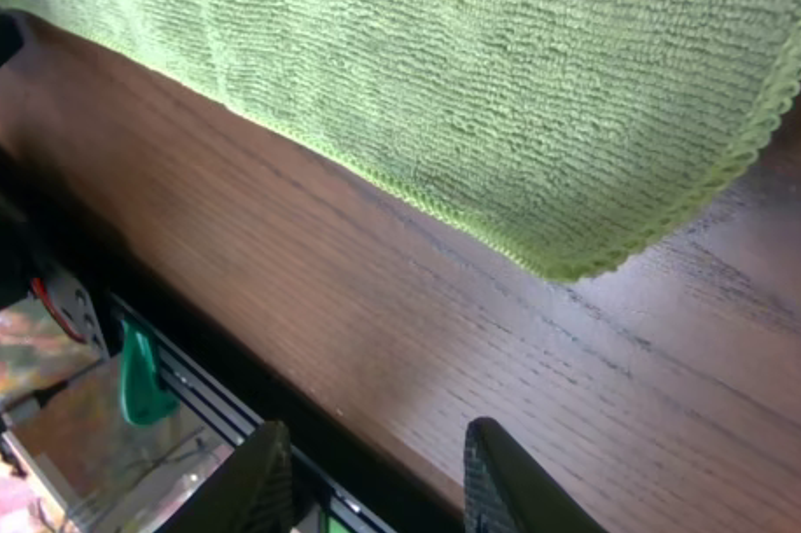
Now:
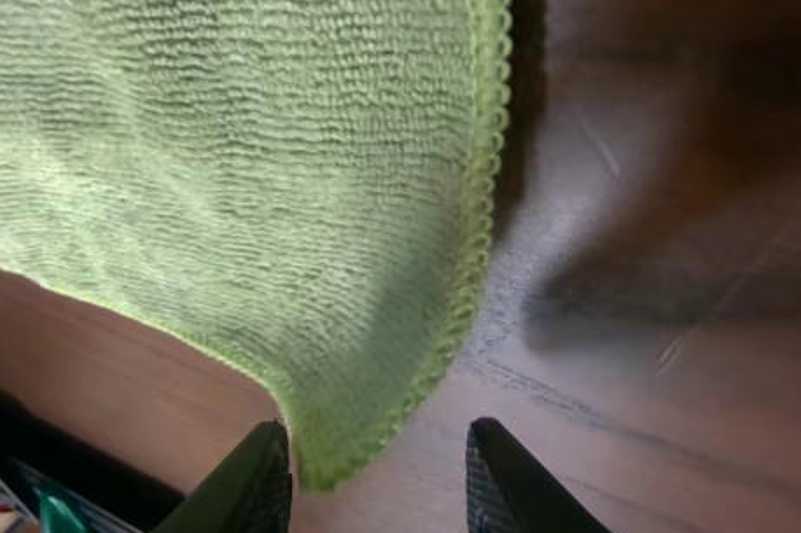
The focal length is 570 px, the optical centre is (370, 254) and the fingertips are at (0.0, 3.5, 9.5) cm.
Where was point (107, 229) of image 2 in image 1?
[340, 57]
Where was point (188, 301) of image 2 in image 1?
[392, 142]
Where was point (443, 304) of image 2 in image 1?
[715, 151]
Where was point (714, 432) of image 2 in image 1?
out of view
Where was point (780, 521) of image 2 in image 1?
out of view
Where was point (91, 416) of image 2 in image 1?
[201, 265]
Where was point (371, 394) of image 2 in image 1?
[607, 224]
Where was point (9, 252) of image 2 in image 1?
[223, 67]
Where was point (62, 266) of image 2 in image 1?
[267, 91]
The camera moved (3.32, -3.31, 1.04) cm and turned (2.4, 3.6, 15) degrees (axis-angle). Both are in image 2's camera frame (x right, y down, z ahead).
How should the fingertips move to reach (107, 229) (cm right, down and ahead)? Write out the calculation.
Match in image 1: (340, 57)
Lens distortion: small
With the camera's turn undone = (340, 57) rotated by (-2.4, -3.6, -15) degrees = (258, 101)
Parallax in x = 258 - 107 = 151 px
Pixels from centre = 258 - 370 = -112 px
Depth = (focal length × move right - pixels from centre × move ahead) / parallax = (570 × 3.32 - (-112) × 1.04) / 151 = (1892.4 - (-116.48)) / 151 = 2008.88 / 151 = 13.3 cm
Right of the camera = (x - centre x) × depth / focal length = (107 - 370) × 13.3 / 570 = -6.1 cm
Down from the camera = (y - centre y) × depth / focal length = (229 - 254) × 13.3 / 570 = -0.6 cm
Offset = (right, down, depth) - fingertips = (-6.1, -0.6, 13.3) - (0.0, 3.5, 9.5) = (-6.1, -4.1, 3.8) cm
If I closed now, would that point be between the fingertips? no
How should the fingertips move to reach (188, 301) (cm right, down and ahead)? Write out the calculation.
Match in image 1: (392, 142)
Lens distortion: small
With the camera's turn undone = (392, 142) rotated by (-2.4, -3.6, -15) degrees = (330, 169)
Parallax in x = 330 - 188 = 142 px
Pixels from centre = 330 - 370 = -40 px
Depth = (focal length × move right - pixels from centre × move ahead) / parallax = (570 × 3.32 - (-40) × 1.04) / 142 = (1892.4 - (-41.6)) / 142 = 1934 / 142 = 13.6 cm
Right of the camera = (x - centre x) × depth / focal length = (188 - 370) × 13.6 / 570 = -4.3 cm
Down from the camera = (y - centre y) × depth / focal length = (301 - 254) × 13.6 / 570 = 1.1 cm
Offset = (right, down, depth) - fingertips = (-4.3, 1.1, 13.6) - (0.0, 3.5, 9.5) = (-4.3, -2.4, 4.1) cm
If I closed now, would that point be between the fingertips? no
